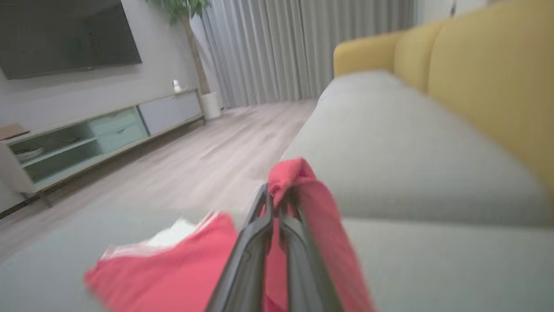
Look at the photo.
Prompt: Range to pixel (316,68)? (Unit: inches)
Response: Pixel (316,68) appears at a camera distance of 134.1 inches.

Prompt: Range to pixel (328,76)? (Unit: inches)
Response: Pixel (328,76) appears at a camera distance of 133.7 inches.

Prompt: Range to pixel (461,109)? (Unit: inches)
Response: Pixel (461,109) appears at a camera distance of 31.7 inches.

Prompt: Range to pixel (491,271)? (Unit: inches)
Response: Pixel (491,271) appears at a camera distance of 8.1 inches.

